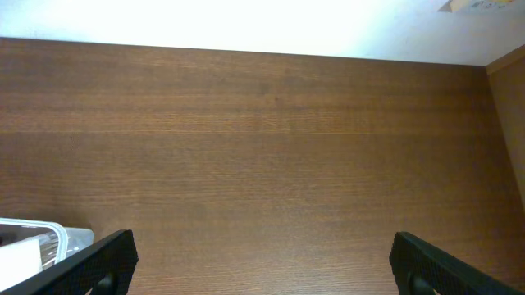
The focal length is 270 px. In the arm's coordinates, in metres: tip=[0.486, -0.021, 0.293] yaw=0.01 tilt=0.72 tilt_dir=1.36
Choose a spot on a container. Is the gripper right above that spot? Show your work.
Container: pixel (76, 238)
Spot straight below the gripper: (222, 226)
Offset right in the picture ≈ -0.166 m
Offset up in the picture ≈ -0.013 m
Picture right, in the arm's axes = (cos(yaw), sin(yaw)) = (cos(0.01), sin(0.01)) = (1.000, 0.010)
Picture up, in the arm's axes = (-sin(yaw), cos(yaw)) = (-0.010, 1.000)
Move = offset right × picture right + offset up × picture up = -0.166 × (1.000, 0.010) + (-0.013) × (-0.010, 1.000) = (-0.166, -0.015) m
New position = tip + move = (0.486, -0.021) + (-0.166, -0.015) = (0.320, -0.036) m
Length of the move = √((-0.166)² + (-0.015)²) = 0.167 m
Lined up (within 0.02 m)? 0.167 ≥ 0.02, so no
